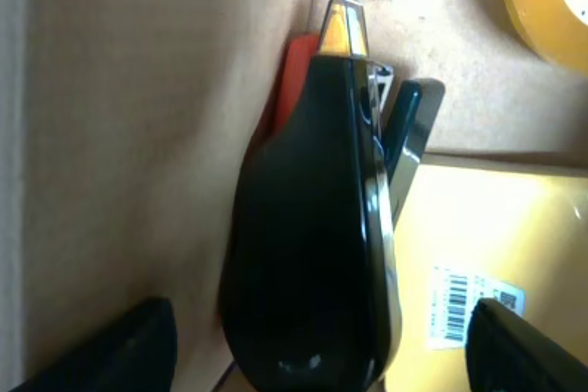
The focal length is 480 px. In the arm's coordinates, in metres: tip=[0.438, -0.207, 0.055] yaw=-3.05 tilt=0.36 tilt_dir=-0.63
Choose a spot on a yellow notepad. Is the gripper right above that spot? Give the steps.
Yellow notepad: pixel (550, 274)
Spot straight below the gripper: (329, 292)
Gap right in the picture ≈ 0.052 m
Gap up in the picture ≈ -0.005 m (measured in the arm's xy plane; from this camera angle, the point appears above the landing spot)
Picture right, in the arm's axes = (cos(yaw), sin(yaw)) = (cos(-3.05), sin(-3.05)) = (-0.996, -0.091)
Picture up, in the arm's axes = (-sin(yaw), cos(yaw)) = (0.091, -0.996)
Move = gap right × picture right + gap up × picture up = 0.052 × (-0.996, -0.091) + (-0.005) × (0.091, -0.996) = (-0.052, 0.000) m
Target = tip + move = (0.438, -0.207) + (-0.052, 0.000) = (0.386, -0.207) m
Length of the move = √((-0.052)² + 0.000²) = 0.052 m
Lined up (within 0.02 m)? 0.052 ≥ 0.02, so no
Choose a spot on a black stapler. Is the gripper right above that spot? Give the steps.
Black stapler: pixel (306, 243)
Spot straight below the gripper: (329, 292)
Gap right in the picture ≈ -0.006 m
Gap up in the picture ≈ 0.010 m
Picture right, in the arm's axes = (cos(yaw), sin(yaw)) = (cos(-3.05), sin(-3.05)) = (-0.996, -0.091)
Picture up, in the arm's axes = (-sin(yaw), cos(yaw)) = (0.091, -0.996)
Move = gap right × picture right + gap up × picture up = -0.006 × (-0.996, -0.091) + 0.010 × (0.091, -0.996) = (0.007, -0.009) m
Target = tip + move = (0.438, -0.207) + (0.007, -0.009) = (0.445, -0.216) m
Length of the move = √(0.007² + (-0.009)²) = 0.011 m
Lined up (within 0.02 m)? 0.011 < 0.02, so yes
